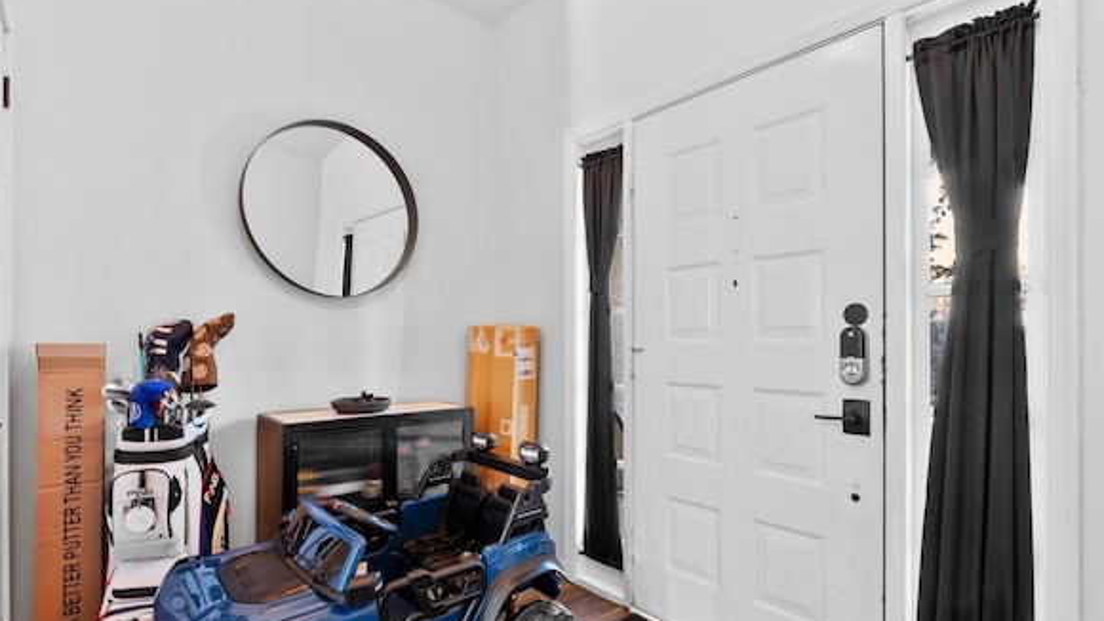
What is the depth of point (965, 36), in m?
1.704
